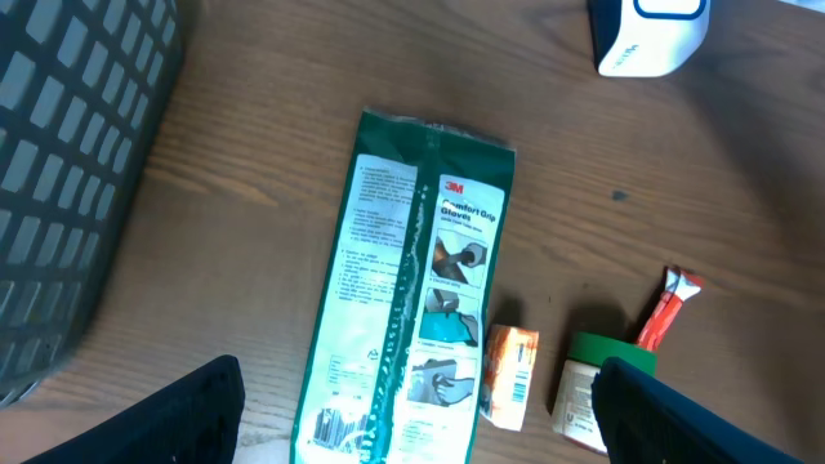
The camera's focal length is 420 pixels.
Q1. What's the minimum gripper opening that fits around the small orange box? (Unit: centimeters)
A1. 3.4

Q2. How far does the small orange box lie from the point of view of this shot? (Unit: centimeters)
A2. 32.2

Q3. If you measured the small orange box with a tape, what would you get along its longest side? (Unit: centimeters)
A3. 7.4

